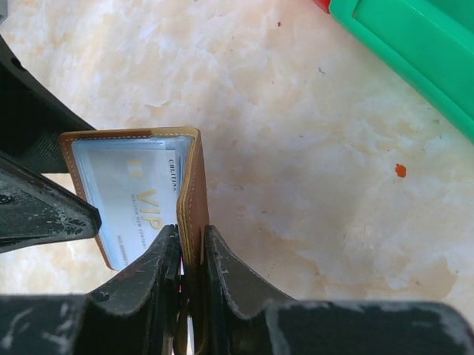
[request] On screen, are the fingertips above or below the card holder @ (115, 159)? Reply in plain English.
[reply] The fingertips appear below the card holder @ (115, 159) in the photo.
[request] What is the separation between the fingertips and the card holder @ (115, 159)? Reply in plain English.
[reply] From the fingertips, the distance to the card holder comes to 6.0 centimetres.
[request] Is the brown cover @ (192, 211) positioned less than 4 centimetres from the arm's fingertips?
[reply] Yes.
